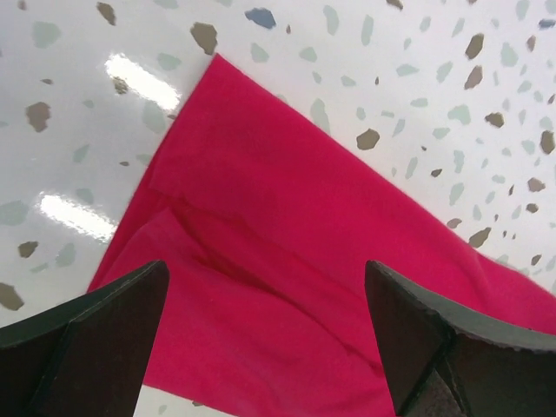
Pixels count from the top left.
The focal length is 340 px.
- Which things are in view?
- A pinkish-red cloth, a speckled white surface and two dark gripper fingers.
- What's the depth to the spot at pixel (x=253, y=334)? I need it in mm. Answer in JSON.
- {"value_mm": 255}
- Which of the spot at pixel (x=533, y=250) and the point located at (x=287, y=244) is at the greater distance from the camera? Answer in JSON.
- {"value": "spot at pixel (x=533, y=250)"}
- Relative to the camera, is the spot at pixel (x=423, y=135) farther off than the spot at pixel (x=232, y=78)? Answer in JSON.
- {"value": true}
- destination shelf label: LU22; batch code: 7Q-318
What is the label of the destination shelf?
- LU22
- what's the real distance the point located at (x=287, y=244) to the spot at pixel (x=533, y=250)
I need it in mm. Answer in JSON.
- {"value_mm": 241}
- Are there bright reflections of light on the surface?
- Yes, on the left side.
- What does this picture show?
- A folded, slightly rumpled pinkish-red cloth lies on a white speckled surface, with two dark gripper fingers at the bottom of the view.
